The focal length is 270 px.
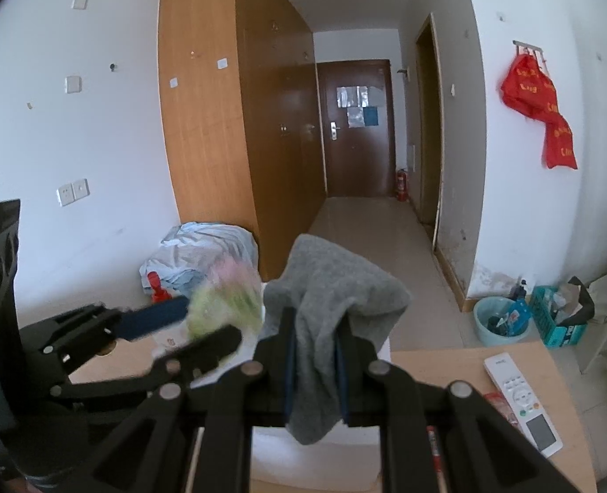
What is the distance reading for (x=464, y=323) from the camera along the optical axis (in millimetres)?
1327

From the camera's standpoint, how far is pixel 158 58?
1227 millimetres

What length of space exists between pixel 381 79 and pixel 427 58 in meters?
1.29

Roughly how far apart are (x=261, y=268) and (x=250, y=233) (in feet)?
0.79

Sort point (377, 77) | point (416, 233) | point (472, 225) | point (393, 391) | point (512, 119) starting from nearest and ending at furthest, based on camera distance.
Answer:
point (393, 391)
point (512, 119)
point (472, 225)
point (416, 233)
point (377, 77)

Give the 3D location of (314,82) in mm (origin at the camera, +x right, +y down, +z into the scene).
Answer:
(126, -2166, 3101)

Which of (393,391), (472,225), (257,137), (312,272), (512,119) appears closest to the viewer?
(393,391)

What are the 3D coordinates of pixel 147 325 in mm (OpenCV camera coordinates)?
(-104, 52, 153)

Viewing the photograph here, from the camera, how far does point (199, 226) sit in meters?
1.62

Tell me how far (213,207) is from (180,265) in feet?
1.60

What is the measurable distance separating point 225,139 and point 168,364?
4.948 feet

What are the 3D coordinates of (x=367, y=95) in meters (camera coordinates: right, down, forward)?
(0.843, -2.041, 3.188)

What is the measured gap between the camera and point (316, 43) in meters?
2.99

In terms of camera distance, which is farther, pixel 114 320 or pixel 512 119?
pixel 512 119

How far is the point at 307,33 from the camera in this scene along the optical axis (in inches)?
101.61

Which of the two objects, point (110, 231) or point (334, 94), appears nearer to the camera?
point (110, 231)

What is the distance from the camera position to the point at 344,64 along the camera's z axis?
3.05m

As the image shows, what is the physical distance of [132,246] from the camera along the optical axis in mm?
1285

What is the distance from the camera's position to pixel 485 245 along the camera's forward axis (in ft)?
3.99

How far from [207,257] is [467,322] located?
1487 millimetres

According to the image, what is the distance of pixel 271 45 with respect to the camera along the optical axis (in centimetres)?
161.0

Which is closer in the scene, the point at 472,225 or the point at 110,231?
the point at 110,231

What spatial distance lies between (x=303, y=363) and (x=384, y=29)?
161.82 inches
